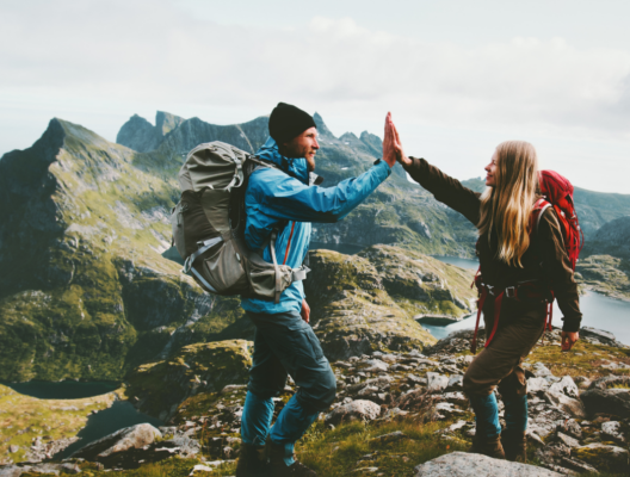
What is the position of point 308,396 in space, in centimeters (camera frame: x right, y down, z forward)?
(-9, 207, 499)

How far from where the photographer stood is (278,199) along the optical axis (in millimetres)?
4411

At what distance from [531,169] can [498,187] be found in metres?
0.46

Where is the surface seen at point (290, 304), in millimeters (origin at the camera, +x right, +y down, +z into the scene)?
(-319, 846, 4897)

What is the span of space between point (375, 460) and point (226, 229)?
4557mm

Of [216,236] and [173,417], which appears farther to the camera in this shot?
[173,417]

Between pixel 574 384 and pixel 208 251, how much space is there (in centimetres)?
1135

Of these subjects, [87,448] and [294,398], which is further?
[87,448]

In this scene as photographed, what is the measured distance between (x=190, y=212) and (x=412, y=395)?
378 inches

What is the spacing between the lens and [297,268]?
5096mm

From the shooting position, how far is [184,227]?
4921 mm

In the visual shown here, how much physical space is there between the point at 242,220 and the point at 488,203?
3577 millimetres

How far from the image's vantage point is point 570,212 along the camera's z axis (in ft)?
18.7

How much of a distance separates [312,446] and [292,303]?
5.24m

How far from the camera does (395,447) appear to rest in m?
7.04

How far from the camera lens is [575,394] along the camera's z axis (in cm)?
1027

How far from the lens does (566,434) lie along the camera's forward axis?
7.36m

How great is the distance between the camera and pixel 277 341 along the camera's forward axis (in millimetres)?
4841

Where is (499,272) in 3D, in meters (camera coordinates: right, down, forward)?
(2.66, 0.49, 5.65)

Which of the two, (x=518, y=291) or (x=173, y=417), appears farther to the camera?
(x=173, y=417)

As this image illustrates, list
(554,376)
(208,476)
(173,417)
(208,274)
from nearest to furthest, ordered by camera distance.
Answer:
(208,274) < (208,476) < (554,376) < (173,417)

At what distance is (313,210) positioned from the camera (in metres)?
4.28

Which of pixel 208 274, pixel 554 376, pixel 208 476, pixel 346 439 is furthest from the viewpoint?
pixel 554 376
